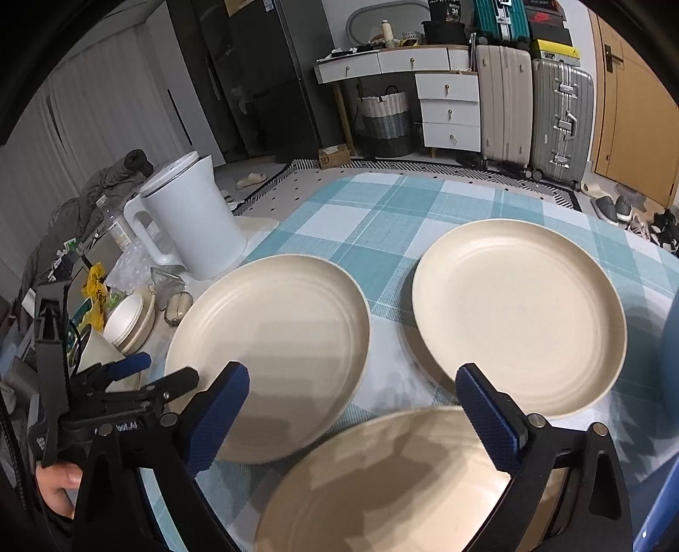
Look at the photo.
Input: Where along the depth axis is the teal checked tablecloth near x=382, y=212, counting from the camera (m)? Format: JSON
Output: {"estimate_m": 0.33}
Input: Point x=506, y=326 is how far from the camera (m)? Format: JSON
Output: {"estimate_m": 0.19}
Input: Could you estimate how far point x=274, y=161 is from the camera (m)? Format: JSON
Output: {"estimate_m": 2.12}
Input: Need the closer of point x=353, y=237 and point x=305, y=466 to the camera. Format: JSON
Output: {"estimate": "point x=305, y=466"}
Input: What's the length of the vector from the teal checked tablecloth near x=382, y=212 to point x=353, y=237 (m)? Format: JSON
Output: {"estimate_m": 0.06}
Input: Do you think point x=433, y=96 or point x=302, y=412 is closer to the camera? Format: JSON
Output: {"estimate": "point x=302, y=412"}
